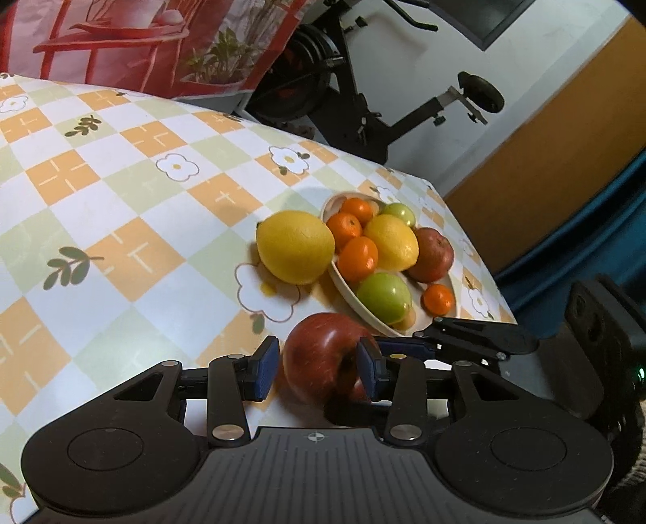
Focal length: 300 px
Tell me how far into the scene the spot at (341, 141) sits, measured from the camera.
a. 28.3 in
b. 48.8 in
b. 48.8 in
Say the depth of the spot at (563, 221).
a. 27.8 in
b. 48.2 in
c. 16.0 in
a. 27.8 in
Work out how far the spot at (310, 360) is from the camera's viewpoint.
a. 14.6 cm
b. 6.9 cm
a. 14.6 cm
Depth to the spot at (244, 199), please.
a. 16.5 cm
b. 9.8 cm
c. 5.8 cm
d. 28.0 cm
d. 28.0 cm
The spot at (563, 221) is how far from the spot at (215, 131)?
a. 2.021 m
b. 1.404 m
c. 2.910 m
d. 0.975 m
d. 0.975 m
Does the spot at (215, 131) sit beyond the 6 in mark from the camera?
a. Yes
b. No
a. Yes
